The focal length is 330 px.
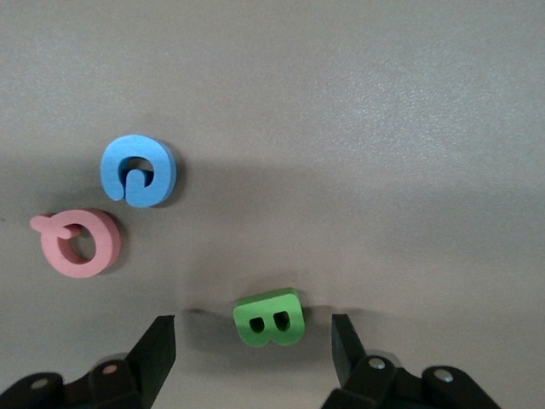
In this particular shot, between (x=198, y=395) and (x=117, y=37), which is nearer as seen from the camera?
(x=117, y=37)

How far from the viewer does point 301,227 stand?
0.151m

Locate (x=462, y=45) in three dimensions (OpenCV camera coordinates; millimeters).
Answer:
(79, -67, 137)

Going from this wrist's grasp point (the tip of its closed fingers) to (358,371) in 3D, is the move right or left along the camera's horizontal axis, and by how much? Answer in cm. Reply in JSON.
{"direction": "right", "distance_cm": 3.8}

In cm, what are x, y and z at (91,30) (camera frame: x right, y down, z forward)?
(-7.8, -7.5, 14.0)

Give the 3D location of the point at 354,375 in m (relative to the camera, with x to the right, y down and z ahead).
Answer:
(0.025, 0.053, 0.103)

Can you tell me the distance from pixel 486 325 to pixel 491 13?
139 millimetres

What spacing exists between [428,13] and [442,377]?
137 millimetres

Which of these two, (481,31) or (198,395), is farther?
(198,395)

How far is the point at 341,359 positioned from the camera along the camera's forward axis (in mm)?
131

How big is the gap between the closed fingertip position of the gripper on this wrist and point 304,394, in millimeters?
44

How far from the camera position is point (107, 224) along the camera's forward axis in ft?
0.484

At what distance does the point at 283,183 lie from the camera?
14.8 centimetres

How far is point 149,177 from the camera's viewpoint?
5.71 inches

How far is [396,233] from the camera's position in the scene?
0.150 m

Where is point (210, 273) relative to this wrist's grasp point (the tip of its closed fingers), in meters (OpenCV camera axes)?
(-0.019, -0.028, -0.008)

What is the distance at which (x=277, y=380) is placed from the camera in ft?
0.538

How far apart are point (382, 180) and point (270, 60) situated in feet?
0.235

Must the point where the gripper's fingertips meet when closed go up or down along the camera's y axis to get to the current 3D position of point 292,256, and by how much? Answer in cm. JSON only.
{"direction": "up", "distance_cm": 3.6}

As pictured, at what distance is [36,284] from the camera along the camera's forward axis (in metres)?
0.159

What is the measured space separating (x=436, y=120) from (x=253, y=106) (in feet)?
0.261

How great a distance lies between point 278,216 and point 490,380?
133 millimetres

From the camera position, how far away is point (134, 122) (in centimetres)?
14.5

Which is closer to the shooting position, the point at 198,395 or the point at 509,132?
the point at 509,132

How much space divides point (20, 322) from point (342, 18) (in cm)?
20.8
